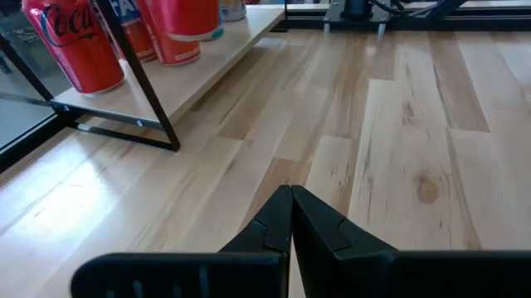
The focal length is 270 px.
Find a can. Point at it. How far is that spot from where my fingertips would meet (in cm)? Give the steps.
Where the fingertips would meet: pixel (292, 198), depth ≈ 11.0 cm
Can: pixel (63, 21), depth ≈ 29.5 cm
Forward = object depth − fingertip depth = 29.5 − 11.0 = 18.5 cm
Right of the fingertips ≈ -23.6 cm
Down from the fingertips ≈ -16.4 cm
Total distance = √(forward² + right² + down²) = √(18.5² + (-23.6)² + (-16.4)²) = 34.2 cm
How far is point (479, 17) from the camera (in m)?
0.483
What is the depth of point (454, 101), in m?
0.342
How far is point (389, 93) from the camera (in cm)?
37.1
